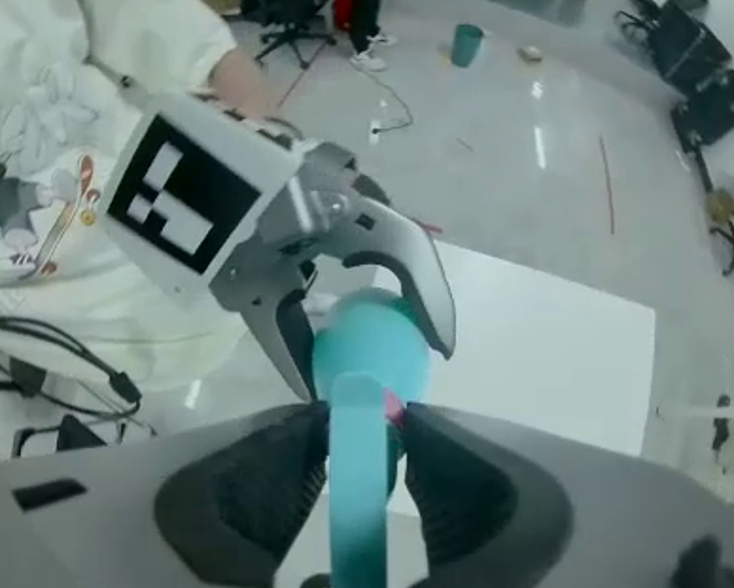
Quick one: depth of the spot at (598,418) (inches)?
24.1 in or so.

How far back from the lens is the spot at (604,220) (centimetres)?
Approximately 166.6 cm.

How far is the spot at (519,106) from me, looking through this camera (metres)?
Looks like 1.879 m.

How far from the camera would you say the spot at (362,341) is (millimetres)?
It's 149 mm away.

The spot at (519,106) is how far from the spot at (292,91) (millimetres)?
They're about 1854 mm apart.

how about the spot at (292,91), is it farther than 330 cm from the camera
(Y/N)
N

